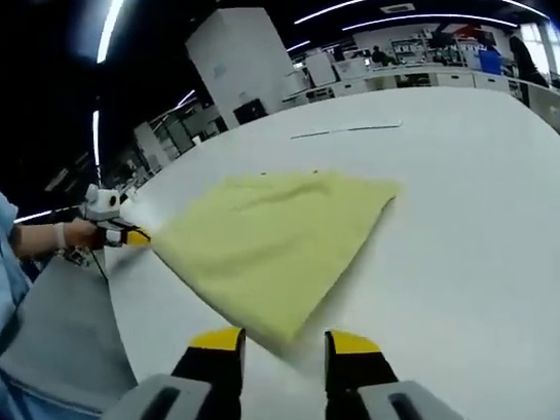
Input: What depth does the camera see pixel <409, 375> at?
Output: 7.9 centimeters.
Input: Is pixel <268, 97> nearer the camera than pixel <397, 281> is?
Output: No.
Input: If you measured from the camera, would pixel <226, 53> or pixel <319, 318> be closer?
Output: Pixel <319, 318>.
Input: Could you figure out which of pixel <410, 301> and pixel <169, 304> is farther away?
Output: Pixel <169, 304>.
